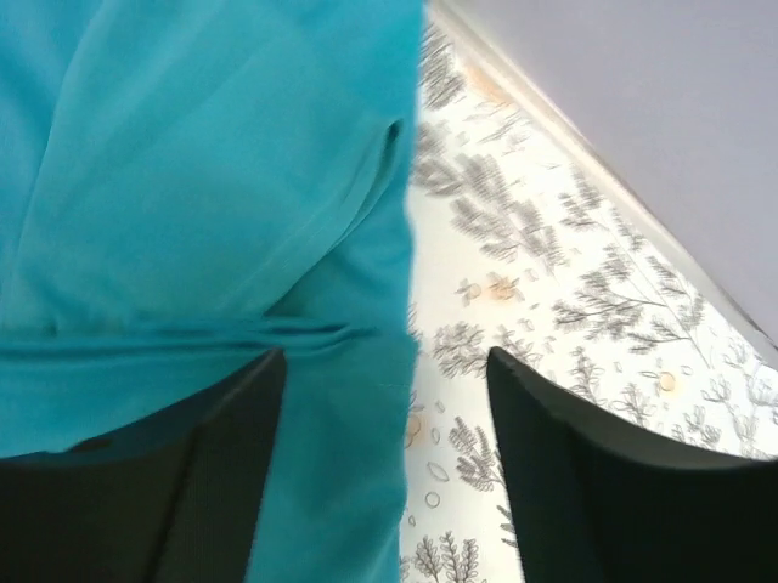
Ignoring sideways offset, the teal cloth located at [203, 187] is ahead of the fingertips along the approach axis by 6.1 cm.
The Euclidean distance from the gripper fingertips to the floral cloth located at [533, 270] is 10.3 cm.
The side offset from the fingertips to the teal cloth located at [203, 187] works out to 6.7 cm left.
